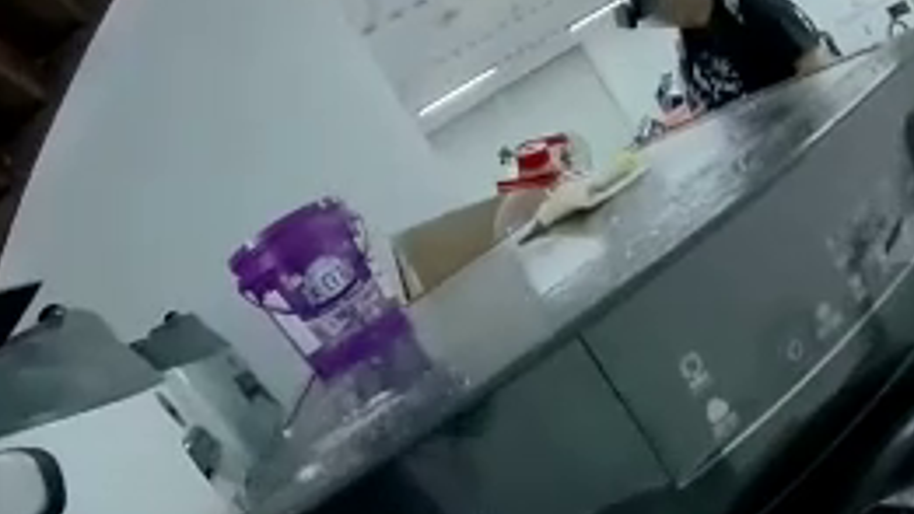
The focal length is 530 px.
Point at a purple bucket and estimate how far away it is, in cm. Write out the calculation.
Pixel: (306, 270)
Edge pixels: (269, 317), (370, 267)
Apparent size = √((370 − 269)² + (317 − 267)²) = 113 px
Actual size ≈ 12.9 cm
Depth = focal length × actual size / apparent size = 530 × 12.9 / 113 = 60.5 cm
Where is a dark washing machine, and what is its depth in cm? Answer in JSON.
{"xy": [796, 375], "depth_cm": 23.2}
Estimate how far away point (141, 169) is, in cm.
145.8
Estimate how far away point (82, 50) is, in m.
1.372
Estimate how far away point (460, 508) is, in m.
0.216
